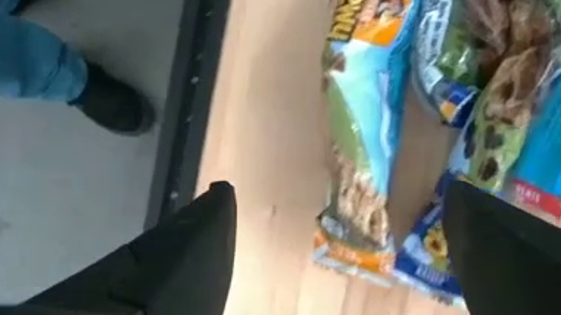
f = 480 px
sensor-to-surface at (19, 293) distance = 46.3 in
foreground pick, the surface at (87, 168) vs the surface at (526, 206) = the surface at (526, 206)
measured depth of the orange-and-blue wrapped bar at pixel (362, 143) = 6.8 in
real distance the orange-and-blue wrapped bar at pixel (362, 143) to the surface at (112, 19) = 41.3 in
